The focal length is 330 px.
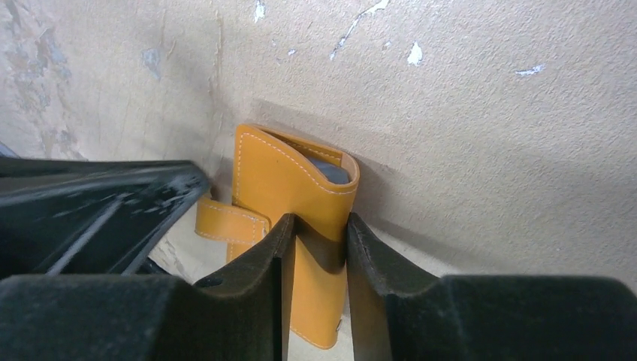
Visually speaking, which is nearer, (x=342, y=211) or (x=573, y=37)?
(x=573, y=37)

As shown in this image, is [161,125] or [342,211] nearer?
[342,211]

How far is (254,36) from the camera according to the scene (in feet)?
0.480

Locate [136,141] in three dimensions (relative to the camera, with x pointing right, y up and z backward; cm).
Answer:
(-13.2, 3.1, -22.7)

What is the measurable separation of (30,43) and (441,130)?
30.9cm

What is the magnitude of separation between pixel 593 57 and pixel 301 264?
0.431 feet

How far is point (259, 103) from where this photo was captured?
0.159m

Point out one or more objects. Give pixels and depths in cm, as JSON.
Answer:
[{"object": "card holder", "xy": [278, 173], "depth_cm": 14.2}]

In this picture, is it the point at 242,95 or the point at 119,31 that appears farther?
the point at 119,31

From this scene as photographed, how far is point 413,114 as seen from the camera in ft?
0.410

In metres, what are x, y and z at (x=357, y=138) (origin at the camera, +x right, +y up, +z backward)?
(0.014, 0.021, -0.141)

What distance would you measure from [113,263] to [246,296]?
0.376ft

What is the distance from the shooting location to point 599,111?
0.097 m

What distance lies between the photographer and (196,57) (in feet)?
0.552

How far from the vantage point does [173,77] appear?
0.183 meters

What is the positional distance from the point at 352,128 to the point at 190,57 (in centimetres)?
9.8

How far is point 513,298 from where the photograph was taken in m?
0.033

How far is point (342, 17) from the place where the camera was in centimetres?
12.4
